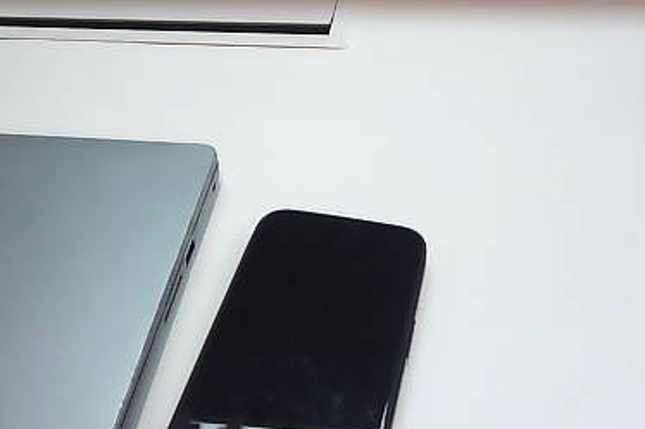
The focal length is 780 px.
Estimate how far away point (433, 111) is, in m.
0.453
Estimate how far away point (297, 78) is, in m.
0.489
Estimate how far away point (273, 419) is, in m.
0.296
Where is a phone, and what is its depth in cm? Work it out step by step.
Pixel: (300, 364)
Opposite edges: (198, 360), (396, 402)
Span in the image = sqrt((396 - 198)^2 + (402 - 360)^2) = 202 px
Real span ≈ 8.1 cm
Distance from the camera = focal length * real span / span in the image = 780 * 8.1 / 202 = 31.3 cm
